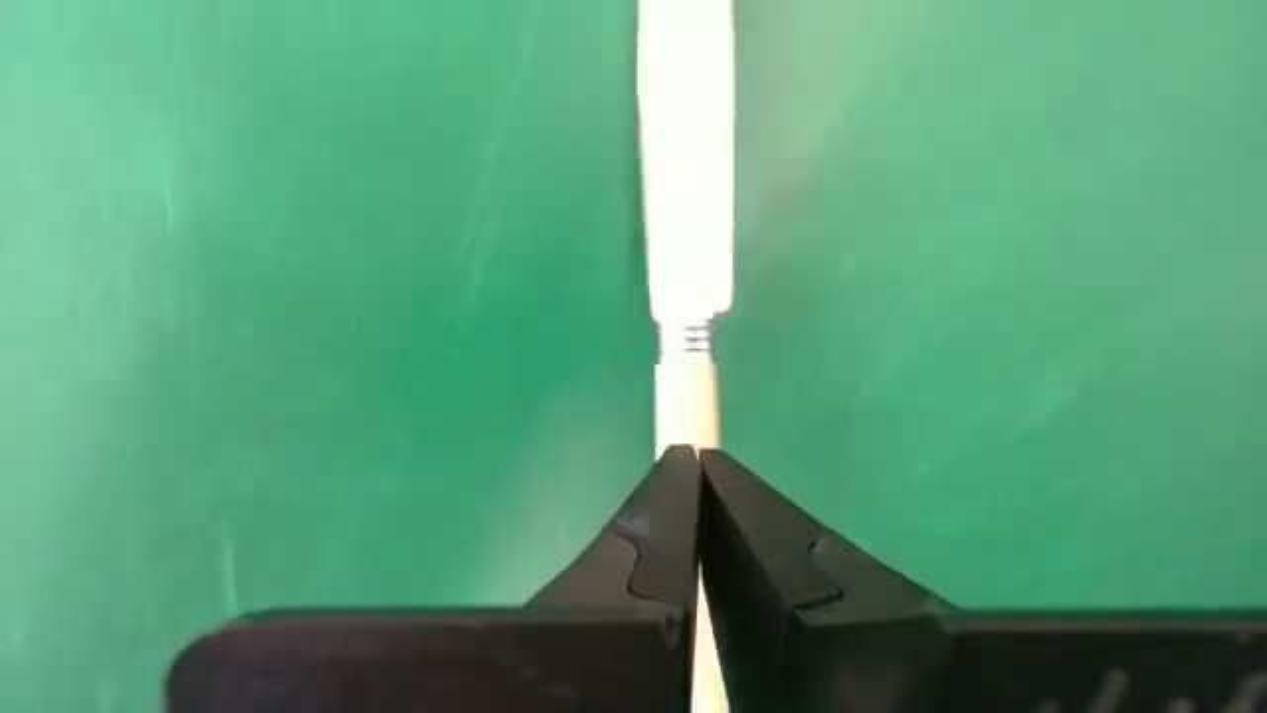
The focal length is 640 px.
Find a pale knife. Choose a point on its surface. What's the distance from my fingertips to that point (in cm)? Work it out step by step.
Where the fingertips would meet: pixel (698, 475), depth ≈ 11.0 cm
Pale knife: pixel (685, 179), depth ≈ 13.6 cm
Ahead = object depth - fingertip depth = 13.6 - 11.0 = 2.6 cm
Right of the fingertips ≈ 0.0 cm
Down from the fingertips ≈ -5.8 cm
Straight-line distance = √(ahead² + right² + down²) = √(2.6² + 0.0² + (-5.8)²) = 6.4 cm
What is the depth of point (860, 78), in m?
0.140
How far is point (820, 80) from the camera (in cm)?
14.0
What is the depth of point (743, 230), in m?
0.146
